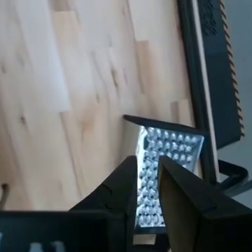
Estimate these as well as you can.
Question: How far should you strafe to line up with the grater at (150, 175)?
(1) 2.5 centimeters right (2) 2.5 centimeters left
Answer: (1) 2.5 centimeters right

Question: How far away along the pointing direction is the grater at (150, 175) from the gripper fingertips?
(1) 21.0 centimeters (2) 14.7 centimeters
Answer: (1) 21.0 centimeters

